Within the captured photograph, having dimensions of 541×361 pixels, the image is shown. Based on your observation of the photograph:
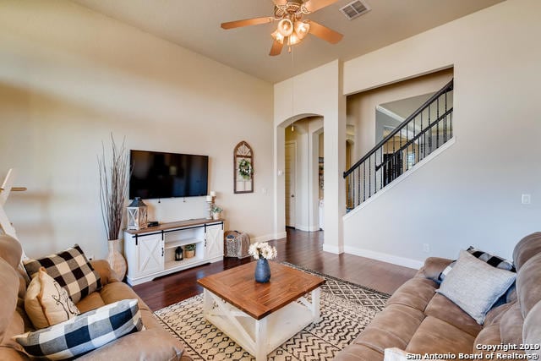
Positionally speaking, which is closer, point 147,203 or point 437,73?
point 147,203

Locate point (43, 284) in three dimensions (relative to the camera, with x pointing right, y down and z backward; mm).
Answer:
(-1246, 571, -1324)

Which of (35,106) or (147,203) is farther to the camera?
(147,203)

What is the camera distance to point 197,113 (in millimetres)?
4270

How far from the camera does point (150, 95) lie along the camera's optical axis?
3.71 m

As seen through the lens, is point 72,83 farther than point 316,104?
No

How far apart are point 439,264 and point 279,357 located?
1637 millimetres

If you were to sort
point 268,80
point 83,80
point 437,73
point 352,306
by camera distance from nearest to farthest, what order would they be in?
point 352,306
point 83,80
point 437,73
point 268,80

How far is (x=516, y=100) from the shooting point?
298cm

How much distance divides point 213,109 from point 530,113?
4.51 metres

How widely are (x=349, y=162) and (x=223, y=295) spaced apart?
5.83m

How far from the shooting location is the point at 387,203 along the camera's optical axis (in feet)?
13.4

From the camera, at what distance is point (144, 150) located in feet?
12.0

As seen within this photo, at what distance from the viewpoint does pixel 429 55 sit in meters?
3.62

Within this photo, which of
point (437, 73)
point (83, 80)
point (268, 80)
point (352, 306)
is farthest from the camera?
point (268, 80)

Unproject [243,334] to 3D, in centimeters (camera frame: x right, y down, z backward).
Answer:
(-22, 125, -196)

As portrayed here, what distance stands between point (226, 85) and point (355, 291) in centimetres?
411

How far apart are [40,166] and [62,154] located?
10.1 inches

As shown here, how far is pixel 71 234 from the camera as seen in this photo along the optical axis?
10.1ft

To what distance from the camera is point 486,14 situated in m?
3.16

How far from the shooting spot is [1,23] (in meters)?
2.66

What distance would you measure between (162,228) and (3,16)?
9.80 ft

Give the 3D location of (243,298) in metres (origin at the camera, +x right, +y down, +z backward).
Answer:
(-0.22, 0.96, -1.97)
